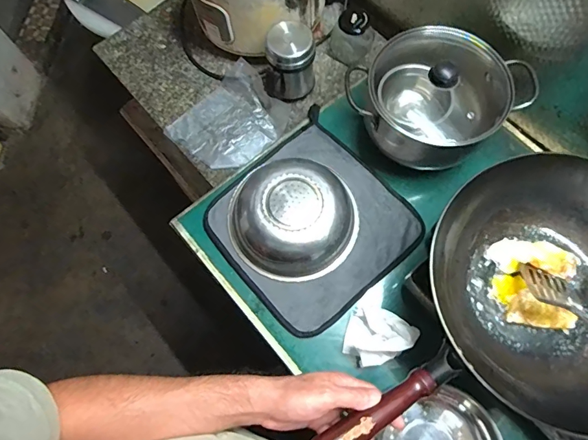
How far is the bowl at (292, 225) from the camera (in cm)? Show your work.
Endpoints: (228, 218), (356, 219)
Real size: about 20.6 cm
Size in the image = sqrt((356 - 228)^2 + (219 - 218)^2) = 128 px
Focal length: about 410 px
Distance from the camera = focal length * real size / size in the image = 410 * 20.6 / 128 = 66.0 cm
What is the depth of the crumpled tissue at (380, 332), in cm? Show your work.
Endpoints: (345, 354), (392, 312)
Real size: about 9.5 cm
Size in the image = sqrt((392 - 345)^2 + (354 - 312)^2) = 63 px
Distance from the camera = focal length * real size / size in the image = 410 * 9.5 / 63 = 61.8 cm
